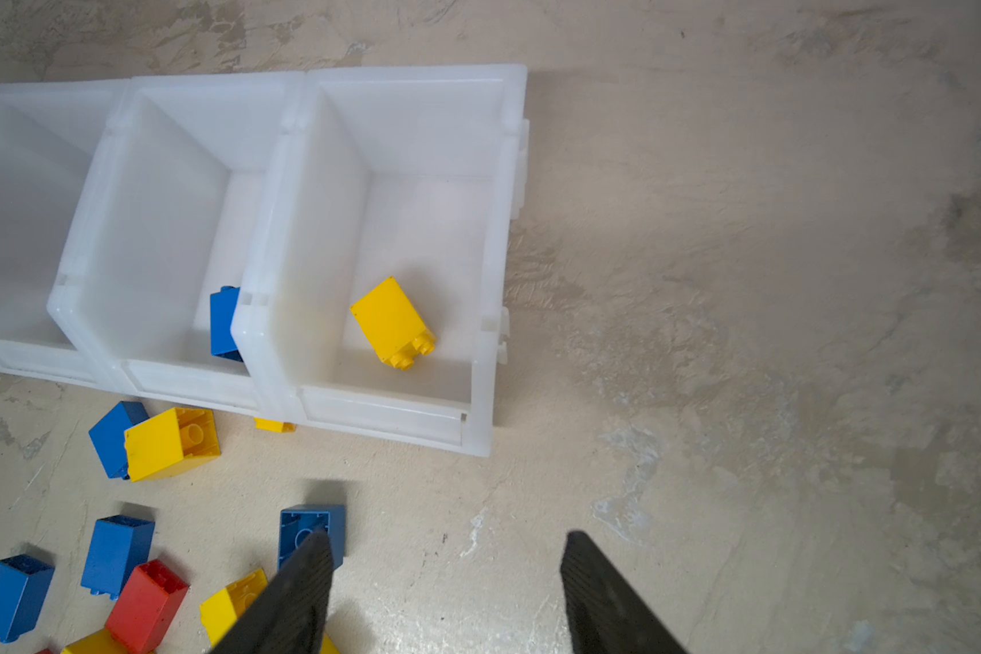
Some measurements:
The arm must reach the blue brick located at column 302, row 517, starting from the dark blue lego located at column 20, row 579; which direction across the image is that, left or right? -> right
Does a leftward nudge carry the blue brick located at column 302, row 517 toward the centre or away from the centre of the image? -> away from the centre
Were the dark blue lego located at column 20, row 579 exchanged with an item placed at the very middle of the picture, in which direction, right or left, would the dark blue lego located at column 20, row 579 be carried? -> right
